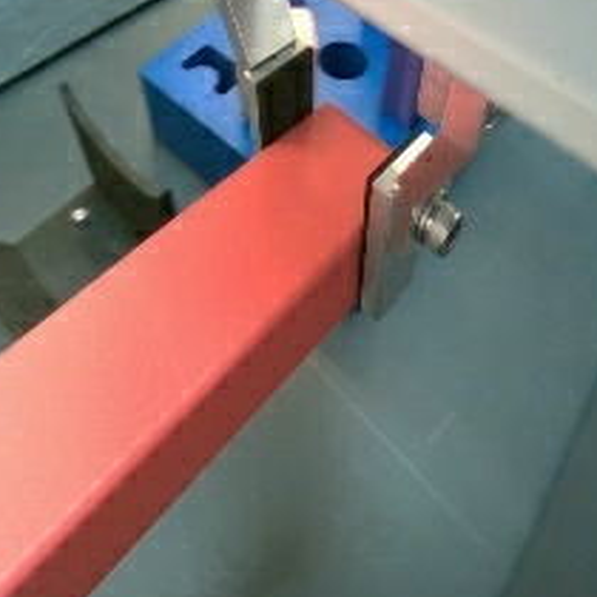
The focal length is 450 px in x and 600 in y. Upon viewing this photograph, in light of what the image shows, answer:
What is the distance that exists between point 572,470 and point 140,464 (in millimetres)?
259

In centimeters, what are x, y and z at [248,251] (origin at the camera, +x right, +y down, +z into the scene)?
(-1.4, -1.0, 12.6)

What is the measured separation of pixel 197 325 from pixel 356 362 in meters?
0.202

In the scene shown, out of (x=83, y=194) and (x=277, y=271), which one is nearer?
(x=277, y=271)

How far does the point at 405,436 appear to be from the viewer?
0.917ft

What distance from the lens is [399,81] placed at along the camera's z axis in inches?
12.77

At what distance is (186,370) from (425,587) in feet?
0.642

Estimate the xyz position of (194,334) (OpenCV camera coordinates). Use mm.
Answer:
(-26, 7, 113)

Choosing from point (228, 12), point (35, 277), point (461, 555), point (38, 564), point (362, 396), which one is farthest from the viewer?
point (35, 277)

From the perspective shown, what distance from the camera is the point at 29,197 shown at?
373 millimetres

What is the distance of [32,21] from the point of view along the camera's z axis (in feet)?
1.457

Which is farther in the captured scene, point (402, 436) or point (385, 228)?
point (402, 436)

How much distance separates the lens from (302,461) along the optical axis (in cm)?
27.2

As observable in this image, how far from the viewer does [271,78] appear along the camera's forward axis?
0.143 m

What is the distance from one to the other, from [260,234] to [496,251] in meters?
0.277

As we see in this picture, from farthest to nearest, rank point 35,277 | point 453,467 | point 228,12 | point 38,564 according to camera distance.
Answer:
point 35,277 > point 453,467 > point 228,12 > point 38,564

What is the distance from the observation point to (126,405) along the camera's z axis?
0.342ft

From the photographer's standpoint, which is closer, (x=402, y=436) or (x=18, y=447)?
(x=18, y=447)

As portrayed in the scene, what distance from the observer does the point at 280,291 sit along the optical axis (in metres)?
0.120

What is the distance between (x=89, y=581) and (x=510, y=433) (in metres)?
0.257

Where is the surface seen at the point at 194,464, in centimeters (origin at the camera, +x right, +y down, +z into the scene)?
(-2.7, 3.3, 11.7)

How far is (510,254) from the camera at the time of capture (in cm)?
34.7

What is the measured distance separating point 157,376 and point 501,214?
0.336m
